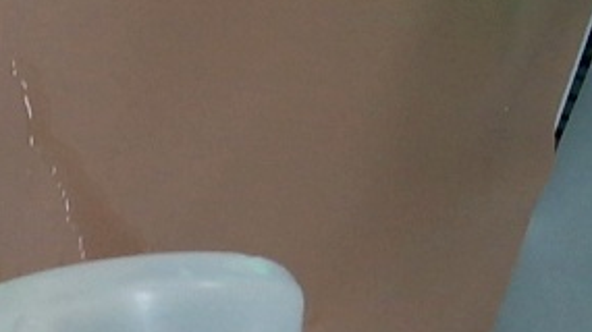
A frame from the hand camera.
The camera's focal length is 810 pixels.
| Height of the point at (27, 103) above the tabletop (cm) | 0.0 |
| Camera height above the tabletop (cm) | 31.8 |
